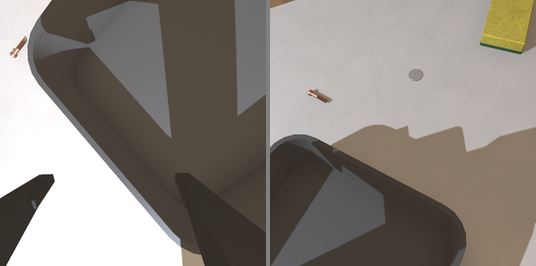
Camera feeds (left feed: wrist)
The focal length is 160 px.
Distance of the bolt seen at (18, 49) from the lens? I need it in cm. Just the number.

25.5

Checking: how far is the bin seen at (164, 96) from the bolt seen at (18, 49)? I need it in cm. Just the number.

24.0

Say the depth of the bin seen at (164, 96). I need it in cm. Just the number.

22.2

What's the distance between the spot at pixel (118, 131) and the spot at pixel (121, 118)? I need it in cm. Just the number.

2.0

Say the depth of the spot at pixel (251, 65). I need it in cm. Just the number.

19.7

